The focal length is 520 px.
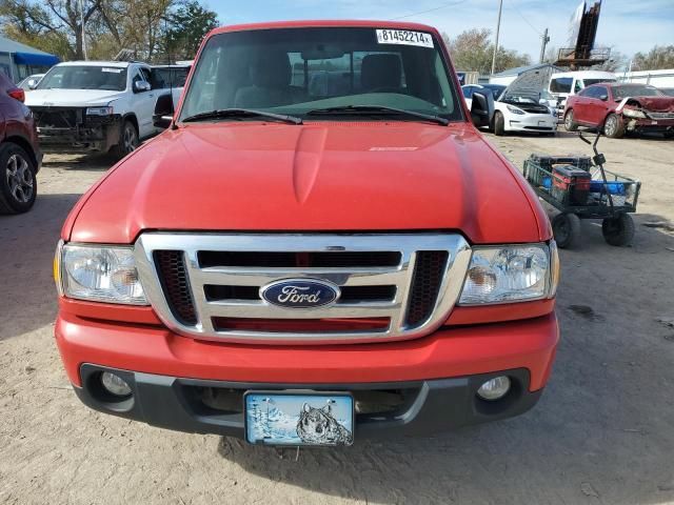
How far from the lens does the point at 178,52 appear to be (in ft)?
147

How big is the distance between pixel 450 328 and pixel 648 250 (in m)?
4.66

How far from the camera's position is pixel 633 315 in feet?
12.7

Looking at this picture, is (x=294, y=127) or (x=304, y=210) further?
(x=294, y=127)

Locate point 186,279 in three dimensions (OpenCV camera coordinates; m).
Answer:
(-0.50, 0.09, 1.75)

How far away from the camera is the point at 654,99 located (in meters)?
15.0

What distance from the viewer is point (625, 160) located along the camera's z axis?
1167 centimetres

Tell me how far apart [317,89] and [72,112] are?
22.9ft

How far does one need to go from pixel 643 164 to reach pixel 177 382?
11966mm

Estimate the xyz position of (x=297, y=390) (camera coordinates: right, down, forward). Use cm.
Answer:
(-13, 47, 176)

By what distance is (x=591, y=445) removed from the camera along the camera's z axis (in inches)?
96.1

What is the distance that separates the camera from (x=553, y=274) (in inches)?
74.4

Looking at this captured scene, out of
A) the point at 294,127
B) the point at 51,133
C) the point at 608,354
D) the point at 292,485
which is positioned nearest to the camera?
the point at 292,485

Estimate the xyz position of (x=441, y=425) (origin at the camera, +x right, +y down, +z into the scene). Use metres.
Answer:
(0.37, 0.61, 1.84)

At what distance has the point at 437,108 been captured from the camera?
3039 mm

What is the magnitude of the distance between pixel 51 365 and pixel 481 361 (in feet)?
8.32

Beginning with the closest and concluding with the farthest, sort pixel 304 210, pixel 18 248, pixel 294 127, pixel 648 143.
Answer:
pixel 304 210, pixel 294 127, pixel 18 248, pixel 648 143

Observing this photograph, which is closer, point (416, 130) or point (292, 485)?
point (292, 485)

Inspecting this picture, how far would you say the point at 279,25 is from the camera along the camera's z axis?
10.5 feet

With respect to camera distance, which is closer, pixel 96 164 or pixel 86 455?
pixel 86 455

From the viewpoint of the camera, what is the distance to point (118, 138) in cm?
896

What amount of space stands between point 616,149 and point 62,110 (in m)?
12.7

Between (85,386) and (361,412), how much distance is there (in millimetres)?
1004
